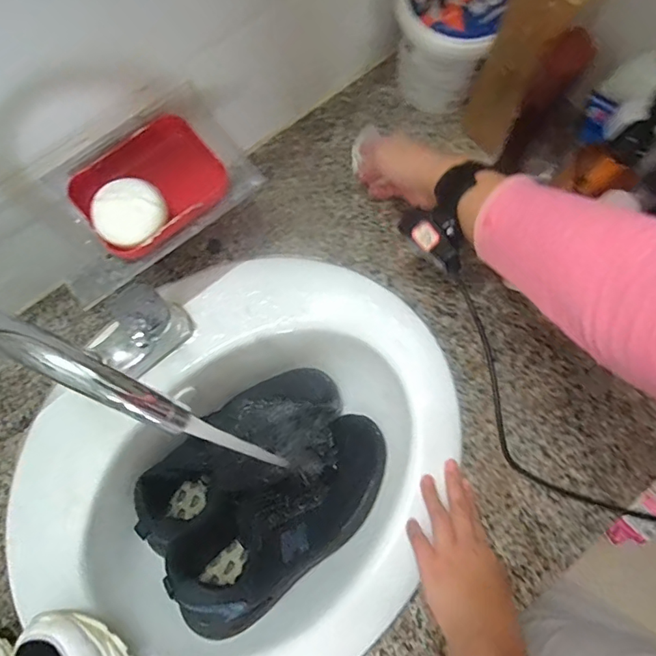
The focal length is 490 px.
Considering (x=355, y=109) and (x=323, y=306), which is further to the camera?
(x=355, y=109)

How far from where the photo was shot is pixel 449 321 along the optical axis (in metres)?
0.574

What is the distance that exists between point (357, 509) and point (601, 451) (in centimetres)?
27.3

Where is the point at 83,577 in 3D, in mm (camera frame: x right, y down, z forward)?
(-248, 253, 500)

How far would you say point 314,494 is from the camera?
537 millimetres

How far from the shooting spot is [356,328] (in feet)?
1.848

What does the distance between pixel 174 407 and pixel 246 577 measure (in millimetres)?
235

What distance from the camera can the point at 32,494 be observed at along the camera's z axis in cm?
50.9

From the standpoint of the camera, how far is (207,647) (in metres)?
0.514

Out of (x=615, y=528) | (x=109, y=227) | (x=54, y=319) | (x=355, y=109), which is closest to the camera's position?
(x=109, y=227)

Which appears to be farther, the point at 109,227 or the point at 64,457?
the point at 64,457

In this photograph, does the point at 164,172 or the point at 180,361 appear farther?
the point at 180,361

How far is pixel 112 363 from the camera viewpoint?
1.632ft

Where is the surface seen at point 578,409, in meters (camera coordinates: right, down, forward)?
(0.279, 0.090, 0.547)

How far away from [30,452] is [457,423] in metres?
0.454

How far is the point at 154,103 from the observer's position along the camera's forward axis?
0.468m

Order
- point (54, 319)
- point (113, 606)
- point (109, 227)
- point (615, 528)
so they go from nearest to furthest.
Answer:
1. point (109, 227)
2. point (113, 606)
3. point (54, 319)
4. point (615, 528)

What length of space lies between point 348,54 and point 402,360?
0.428 m

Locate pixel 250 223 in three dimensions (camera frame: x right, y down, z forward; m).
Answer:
(-0.096, -0.130, 0.610)

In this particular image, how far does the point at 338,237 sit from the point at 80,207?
0.283m

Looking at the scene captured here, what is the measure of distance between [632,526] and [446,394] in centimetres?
94.0

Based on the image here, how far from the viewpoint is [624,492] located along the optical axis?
1.723ft

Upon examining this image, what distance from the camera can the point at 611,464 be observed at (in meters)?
0.533
